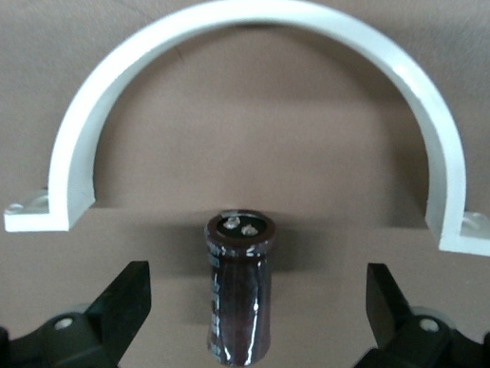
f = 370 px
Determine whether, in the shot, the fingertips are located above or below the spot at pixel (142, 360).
above
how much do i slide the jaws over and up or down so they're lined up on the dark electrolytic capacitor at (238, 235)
left: 0.7cm / up: 2.6cm
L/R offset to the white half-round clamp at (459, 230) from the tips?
right: 8.1cm
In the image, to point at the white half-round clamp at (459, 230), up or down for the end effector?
up
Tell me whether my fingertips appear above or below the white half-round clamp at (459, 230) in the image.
below
